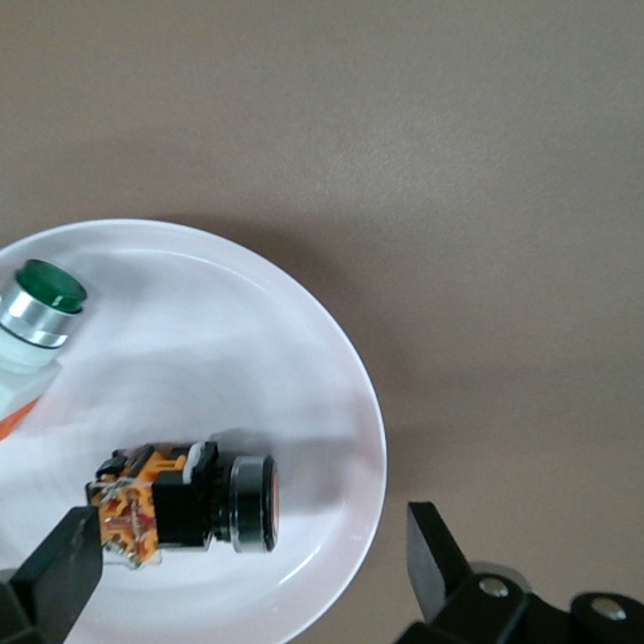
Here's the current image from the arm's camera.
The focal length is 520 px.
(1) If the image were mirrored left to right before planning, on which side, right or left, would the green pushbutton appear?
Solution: Right.
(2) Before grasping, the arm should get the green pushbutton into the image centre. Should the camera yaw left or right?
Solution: Left.
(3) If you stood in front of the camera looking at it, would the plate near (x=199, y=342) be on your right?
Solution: Yes.
